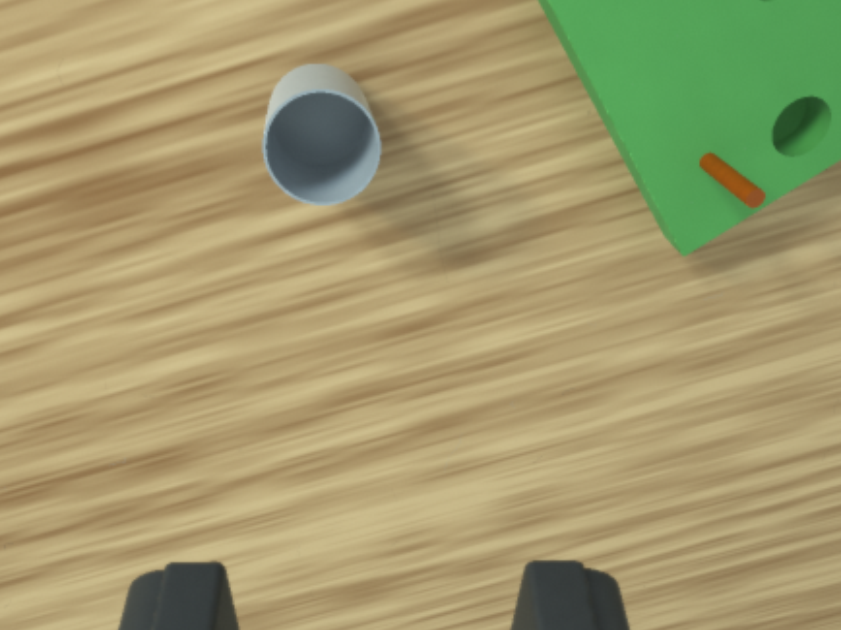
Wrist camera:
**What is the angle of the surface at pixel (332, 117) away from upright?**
Around 90°

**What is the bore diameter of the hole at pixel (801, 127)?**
Around 2.2 centimetres

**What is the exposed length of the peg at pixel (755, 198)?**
Around 3.7 centimetres

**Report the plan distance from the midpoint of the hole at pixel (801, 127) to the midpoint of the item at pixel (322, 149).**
Around 17.8 centimetres

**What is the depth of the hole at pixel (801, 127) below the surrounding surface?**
Around 1.7 centimetres

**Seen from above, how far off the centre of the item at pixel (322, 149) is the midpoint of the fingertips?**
Around 0.2 centimetres

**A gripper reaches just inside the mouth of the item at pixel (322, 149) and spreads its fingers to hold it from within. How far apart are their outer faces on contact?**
Around 3.7 centimetres

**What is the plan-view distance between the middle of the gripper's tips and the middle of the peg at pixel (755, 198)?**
Around 14.5 centimetres

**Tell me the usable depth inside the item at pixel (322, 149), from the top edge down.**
Around 3.5 centimetres

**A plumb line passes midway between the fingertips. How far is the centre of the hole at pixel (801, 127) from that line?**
Around 17.7 centimetres

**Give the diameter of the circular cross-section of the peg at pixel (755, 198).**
Around 0.7 centimetres

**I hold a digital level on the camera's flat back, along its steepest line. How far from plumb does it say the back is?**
Around 59°

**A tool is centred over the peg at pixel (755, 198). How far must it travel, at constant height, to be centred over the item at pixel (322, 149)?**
Around 14.5 centimetres

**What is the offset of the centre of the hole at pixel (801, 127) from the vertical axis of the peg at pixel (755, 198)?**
Around 3.6 centimetres

